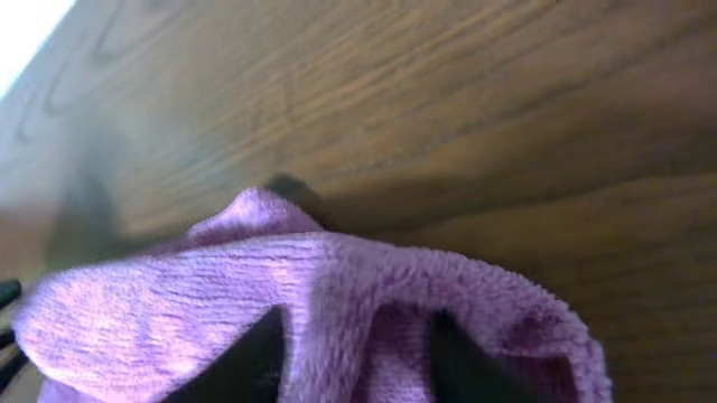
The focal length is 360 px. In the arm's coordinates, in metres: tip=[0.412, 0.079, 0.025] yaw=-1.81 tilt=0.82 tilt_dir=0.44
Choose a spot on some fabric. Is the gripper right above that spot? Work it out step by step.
Fabric: pixel (128, 322)
Going straight down, the gripper lands at: (367, 330)
Gap right in the picture ~ -0.136 m
Gap up in the picture ~ -0.009 m (measured parallel to the ground, though from here the point appears above the landing spot)
Picture right, in the arm's axes = (cos(yaw), sin(yaw)) = (cos(-1.81), sin(-1.81)) = (-0.237, -0.972)
Picture up, in the arm's axes = (-sin(yaw), cos(yaw)) = (0.972, -0.237)
Move = gap right * picture right + gap up * picture up = -0.136 * (-0.237, -0.972) + (-0.009) * (0.972, -0.237) = (0.023, 0.134) m
Target = tip + move = (0.412, 0.079) + (0.023, 0.134) = (0.435, 0.213) m
Distance to move = sqrt(0.023**2 + 0.134**2) = 0.136 m
Lined up (within 0.02 m)? 0.136 >= 0.02, so no
